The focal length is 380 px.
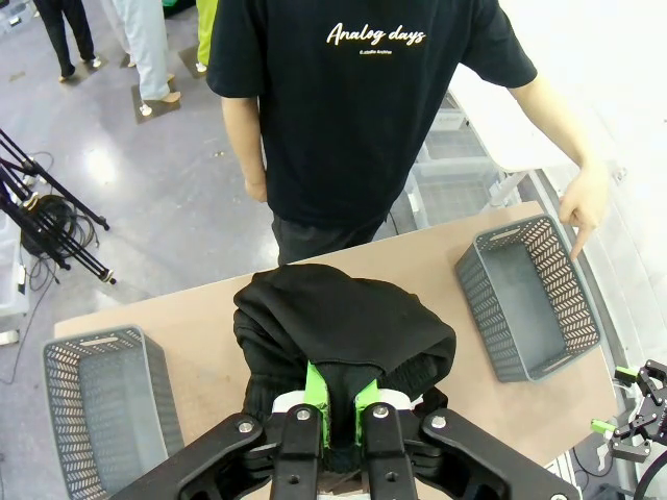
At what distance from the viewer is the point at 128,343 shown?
0.626 meters

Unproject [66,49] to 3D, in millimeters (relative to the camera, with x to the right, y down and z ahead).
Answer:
(-1853, -1417, 1865)

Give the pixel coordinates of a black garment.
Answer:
(344, 318)

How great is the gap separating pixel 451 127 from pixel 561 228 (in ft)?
2.863

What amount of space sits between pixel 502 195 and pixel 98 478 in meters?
1.522

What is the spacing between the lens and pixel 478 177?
1.901 m

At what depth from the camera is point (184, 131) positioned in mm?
1942

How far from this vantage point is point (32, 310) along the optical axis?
147.9 cm

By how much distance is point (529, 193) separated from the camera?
1.977 m

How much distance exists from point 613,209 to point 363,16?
1.769 metres

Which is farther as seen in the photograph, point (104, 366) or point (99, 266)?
point (99, 266)

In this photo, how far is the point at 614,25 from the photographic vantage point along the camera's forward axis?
1.138 m

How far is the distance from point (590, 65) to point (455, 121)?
868 millimetres

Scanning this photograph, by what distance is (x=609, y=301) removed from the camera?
5.387 feet

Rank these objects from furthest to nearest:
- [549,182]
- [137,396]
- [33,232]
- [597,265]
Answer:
[549,182], [597,265], [33,232], [137,396]

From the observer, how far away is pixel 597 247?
5.516 feet

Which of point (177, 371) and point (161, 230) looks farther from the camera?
point (161, 230)

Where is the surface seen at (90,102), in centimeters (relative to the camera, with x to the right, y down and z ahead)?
(-161.2, -100.1, 200.1)
